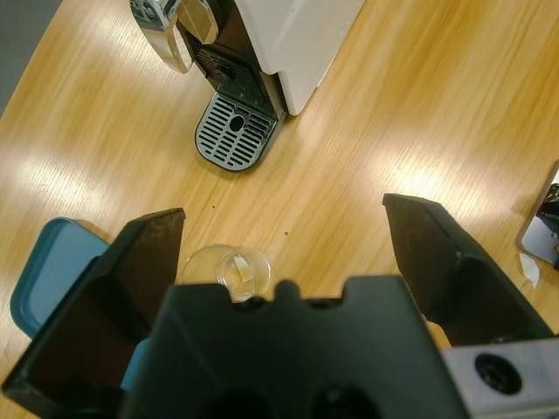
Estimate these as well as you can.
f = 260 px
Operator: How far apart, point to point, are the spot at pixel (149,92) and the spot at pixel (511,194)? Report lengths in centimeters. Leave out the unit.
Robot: 44.5
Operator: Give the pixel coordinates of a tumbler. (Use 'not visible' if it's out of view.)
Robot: (229,271)
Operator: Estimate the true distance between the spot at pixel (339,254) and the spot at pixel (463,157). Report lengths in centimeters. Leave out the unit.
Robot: 17.0
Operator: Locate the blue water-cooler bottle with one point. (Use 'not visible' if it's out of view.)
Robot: not visible
